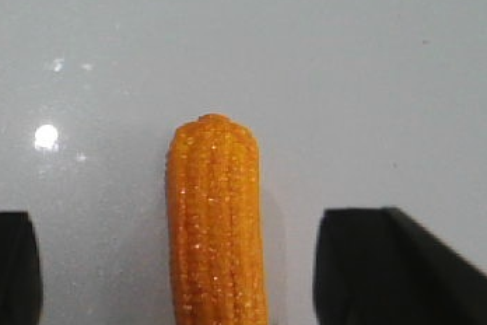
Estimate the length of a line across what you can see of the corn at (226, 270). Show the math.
Real span ≈ 4.2 cm
Opposite edges: (169, 274), (264, 268)
Span in the image = sqrt((264 - 169)^2 + (274 - 268)^2) = 95 px
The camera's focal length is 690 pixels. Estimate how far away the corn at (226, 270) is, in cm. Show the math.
Distance from the camera = focal length * real span / span in the image = 690 * 4.2 / 95 = 30.5 cm
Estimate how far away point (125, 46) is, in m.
0.422
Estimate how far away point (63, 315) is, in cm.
33.3
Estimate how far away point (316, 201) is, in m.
0.356
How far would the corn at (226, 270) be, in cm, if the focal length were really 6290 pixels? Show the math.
Distance from the camera = focal length * real span / span in the image = 6290 * 4.2 / 95 = 278.1 cm
